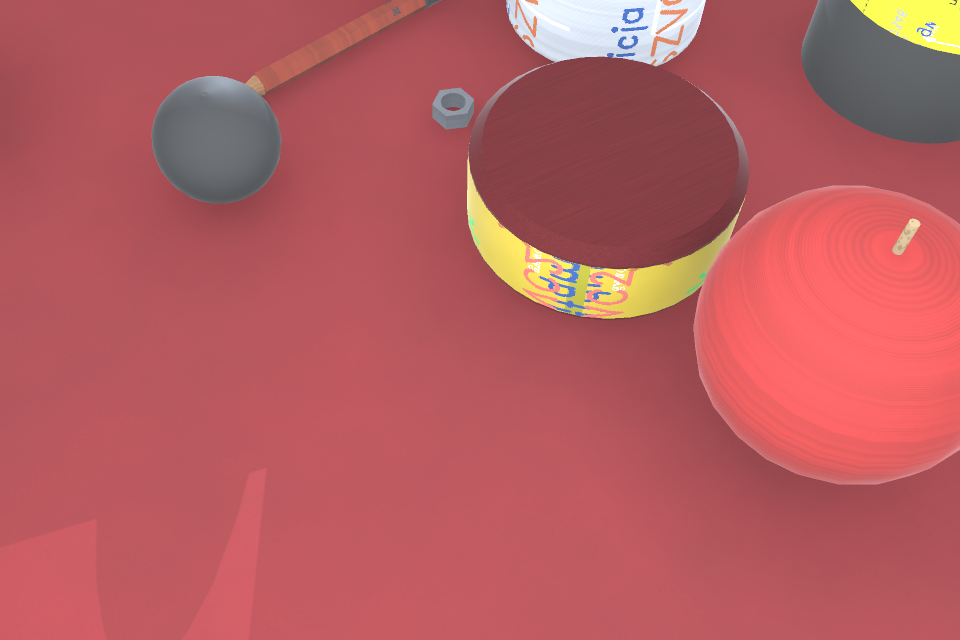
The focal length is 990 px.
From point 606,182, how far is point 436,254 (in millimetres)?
61

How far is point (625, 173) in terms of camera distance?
11.41 inches

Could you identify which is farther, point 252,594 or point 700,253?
point 700,253

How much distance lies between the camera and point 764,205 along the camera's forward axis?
1.083 feet

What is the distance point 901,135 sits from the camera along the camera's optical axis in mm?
346

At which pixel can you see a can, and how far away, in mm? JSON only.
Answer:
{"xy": [603, 186], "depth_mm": 287}

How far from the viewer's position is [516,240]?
0.28 meters

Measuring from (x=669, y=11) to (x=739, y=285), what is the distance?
138mm

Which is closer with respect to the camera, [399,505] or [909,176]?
[399,505]

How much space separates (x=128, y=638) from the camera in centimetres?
24.8

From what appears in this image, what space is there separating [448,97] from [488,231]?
7.5cm

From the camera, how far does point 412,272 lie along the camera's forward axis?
1.023 feet

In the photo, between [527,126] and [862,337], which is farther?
[527,126]

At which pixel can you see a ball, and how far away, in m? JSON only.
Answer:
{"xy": [216, 139], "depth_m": 0.295}

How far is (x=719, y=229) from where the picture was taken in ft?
0.93

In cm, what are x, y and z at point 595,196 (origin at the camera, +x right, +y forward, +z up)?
(3.3, 28.5, 3.6)

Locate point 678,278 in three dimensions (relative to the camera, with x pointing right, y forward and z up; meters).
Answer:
(0.058, 0.288, 0.012)

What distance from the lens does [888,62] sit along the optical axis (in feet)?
1.07

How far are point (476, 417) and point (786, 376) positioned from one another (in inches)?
3.59
